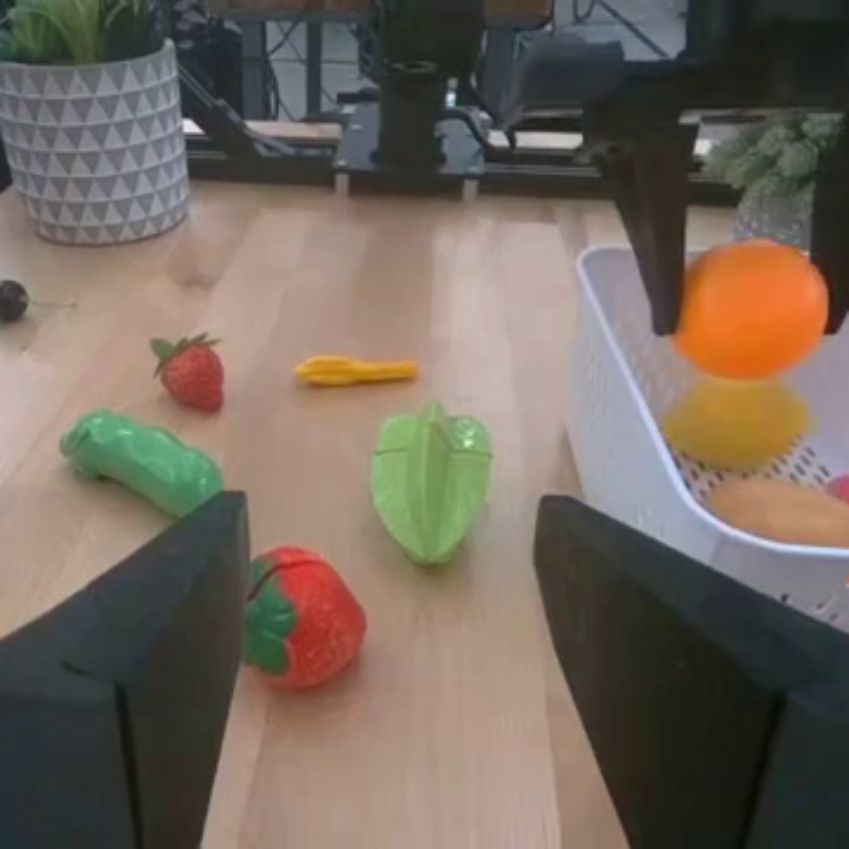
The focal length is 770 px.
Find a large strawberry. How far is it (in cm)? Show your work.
Position in the image: (300, 616)
Opposite edges: (306, 550), (306, 687)
Size in pixels = 687 - 550 = 137 px
Real size: about 4.4 cm
Depth = focal length * real size / size in pixels = 770 * 4.4 / 137 = 24.7 cm
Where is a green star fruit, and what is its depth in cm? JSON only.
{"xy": [435, 479], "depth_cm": 30.4}
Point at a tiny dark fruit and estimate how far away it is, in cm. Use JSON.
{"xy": [5, 300], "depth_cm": 46.5}
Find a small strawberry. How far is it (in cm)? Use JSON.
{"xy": [189, 371], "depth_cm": 38.7}
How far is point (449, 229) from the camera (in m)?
0.591
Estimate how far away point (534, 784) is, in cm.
23.8
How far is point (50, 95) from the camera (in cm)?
50.1
